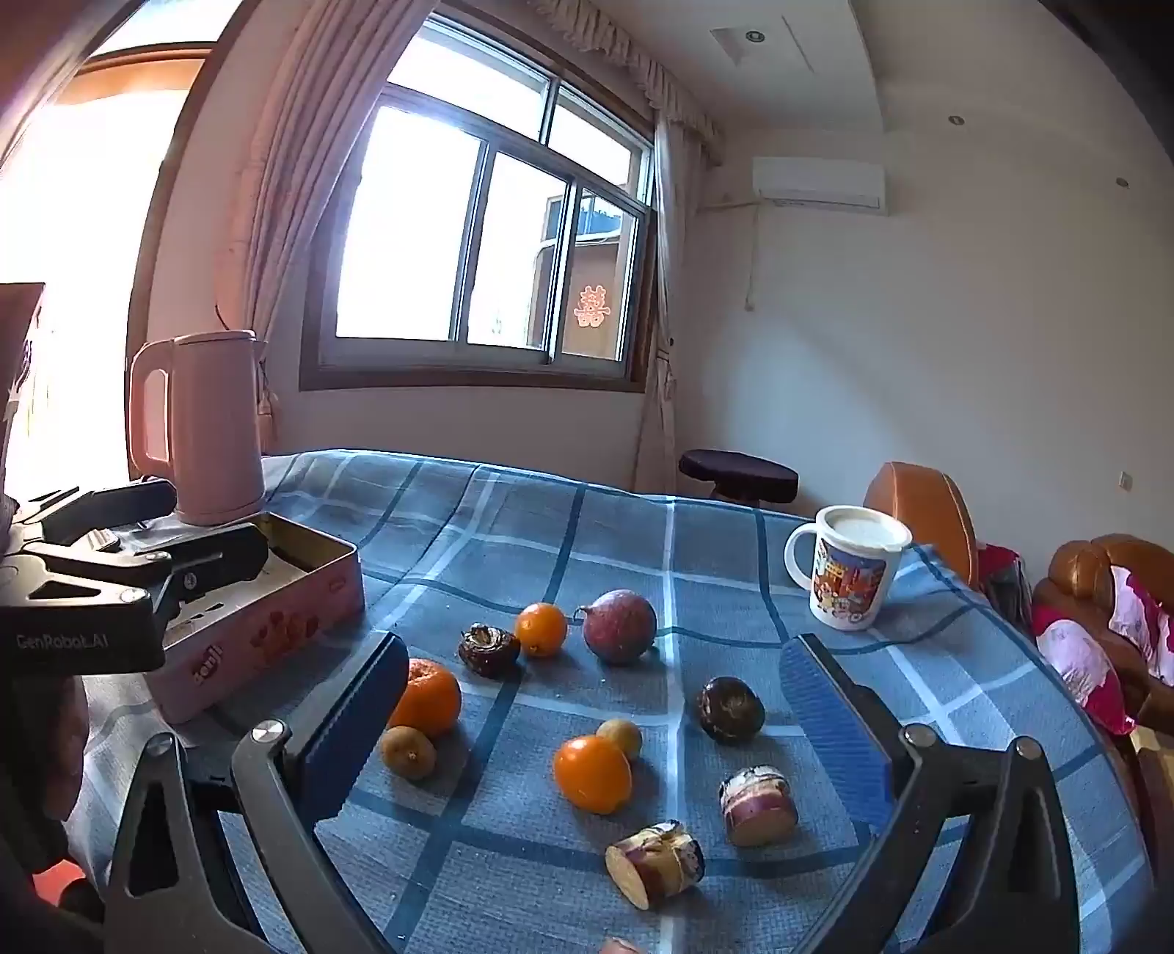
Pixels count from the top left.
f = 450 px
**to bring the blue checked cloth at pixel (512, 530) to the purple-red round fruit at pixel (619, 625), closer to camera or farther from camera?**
Closer

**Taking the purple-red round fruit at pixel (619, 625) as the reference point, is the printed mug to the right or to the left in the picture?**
Right

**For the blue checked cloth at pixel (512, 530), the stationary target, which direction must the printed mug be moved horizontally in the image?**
Left

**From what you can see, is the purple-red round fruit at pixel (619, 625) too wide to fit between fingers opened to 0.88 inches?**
Yep

